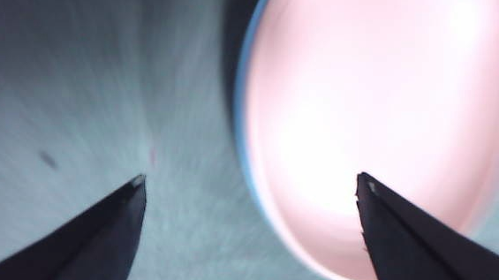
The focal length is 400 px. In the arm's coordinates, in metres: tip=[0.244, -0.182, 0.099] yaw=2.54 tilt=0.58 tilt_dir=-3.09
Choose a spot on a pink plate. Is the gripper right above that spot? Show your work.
Pink plate: at (378, 99)
Where the gripper would land: (181, 151)
Offset right in the picture ~ 0.112 m
Offset up in the picture ~ 0.022 m
Picture right, in the arm's axes = (cos(yaw), sin(yaw)) = (cos(2.54), sin(2.54)) = (-0.824, 0.566)
Picture up, in the arm's axes = (-sin(yaw), cos(yaw)) = (-0.566, -0.824)
Move = offset right * picture right + offset up * picture up = 0.112 * (-0.824, 0.566) + 0.022 * (-0.566, -0.824) = (-0.105, 0.045) m
Target = tip + move = (0.244, -0.182) + (-0.105, 0.045) = (0.139, -0.137) m
Distance to move = sqrt((-0.105)**2 + 0.045**2) = 0.114 m
Lined up (within 0.02 m)? 0.114 >= 0.02, so no
